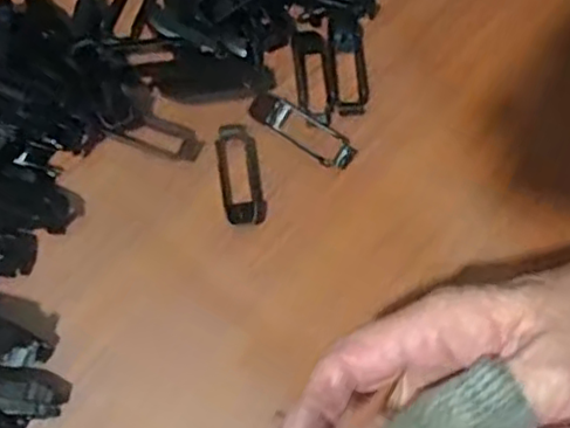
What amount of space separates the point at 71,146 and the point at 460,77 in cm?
21.2

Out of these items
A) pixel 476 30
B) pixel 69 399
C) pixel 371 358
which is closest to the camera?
pixel 371 358

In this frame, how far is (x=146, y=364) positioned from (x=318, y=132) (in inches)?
5.63

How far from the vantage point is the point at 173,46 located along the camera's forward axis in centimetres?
39.3

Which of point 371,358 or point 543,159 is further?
point 543,159

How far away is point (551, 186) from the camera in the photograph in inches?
15.21

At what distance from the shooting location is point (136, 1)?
41.4cm

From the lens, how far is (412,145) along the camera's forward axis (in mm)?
390

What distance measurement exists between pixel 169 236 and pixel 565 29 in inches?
9.95

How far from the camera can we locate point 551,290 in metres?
0.248

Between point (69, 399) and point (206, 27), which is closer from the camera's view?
point (69, 399)

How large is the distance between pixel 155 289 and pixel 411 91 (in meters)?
0.173

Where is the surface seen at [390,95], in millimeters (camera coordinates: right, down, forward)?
(57, -64, 401)

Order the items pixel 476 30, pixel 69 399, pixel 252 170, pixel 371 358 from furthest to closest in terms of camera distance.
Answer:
pixel 476 30 > pixel 252 170 > pixel 69 399 > pixel 371 358

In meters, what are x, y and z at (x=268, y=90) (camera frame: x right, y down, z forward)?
(-0.009, -0.066, 0.396)

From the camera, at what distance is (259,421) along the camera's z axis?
1.110 feet

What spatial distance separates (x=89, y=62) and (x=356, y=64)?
0.140 metres

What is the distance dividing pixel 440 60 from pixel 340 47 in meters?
0.059

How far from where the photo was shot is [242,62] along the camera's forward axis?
1.293 feet

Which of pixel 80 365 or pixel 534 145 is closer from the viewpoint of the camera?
pixel 80 365

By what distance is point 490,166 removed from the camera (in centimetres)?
39.1

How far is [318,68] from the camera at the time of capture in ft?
1.317

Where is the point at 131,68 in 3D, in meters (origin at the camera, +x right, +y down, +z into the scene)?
(-0.082, -0.078, 0.401)
